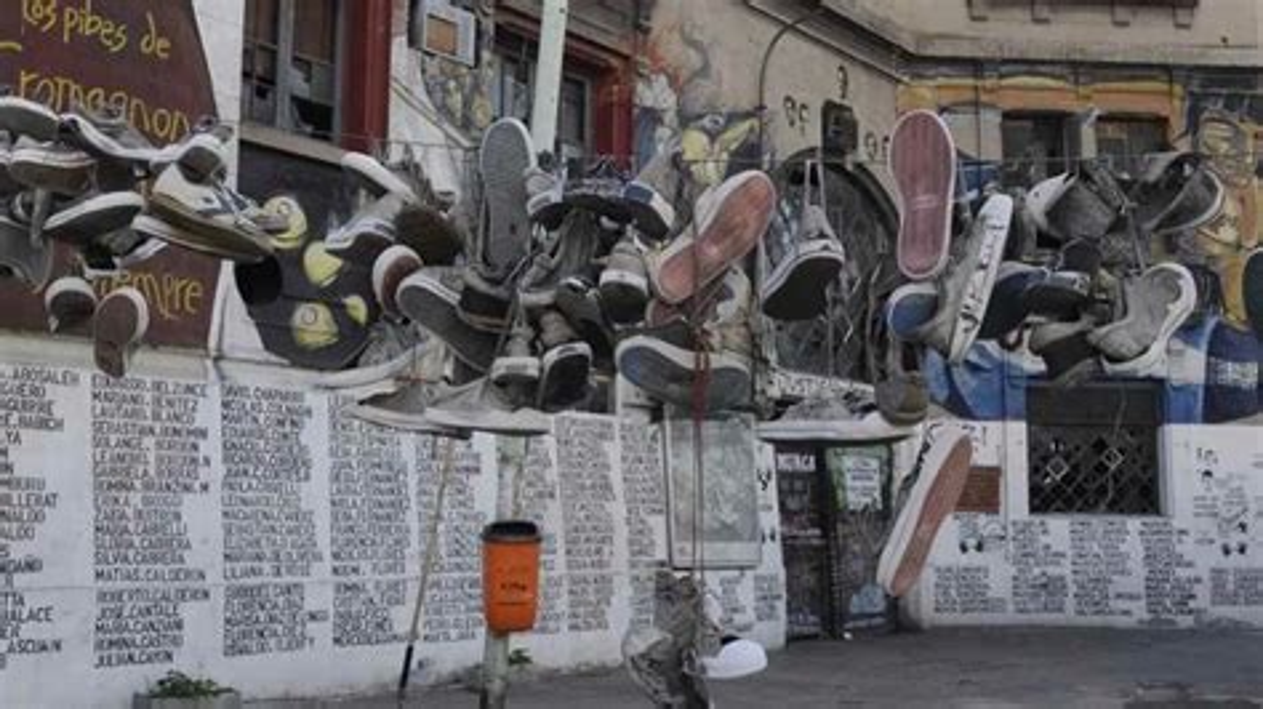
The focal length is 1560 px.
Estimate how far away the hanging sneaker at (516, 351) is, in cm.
729.7
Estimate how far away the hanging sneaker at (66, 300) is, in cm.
728.9
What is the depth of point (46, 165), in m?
6.594
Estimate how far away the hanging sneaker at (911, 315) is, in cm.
707.4
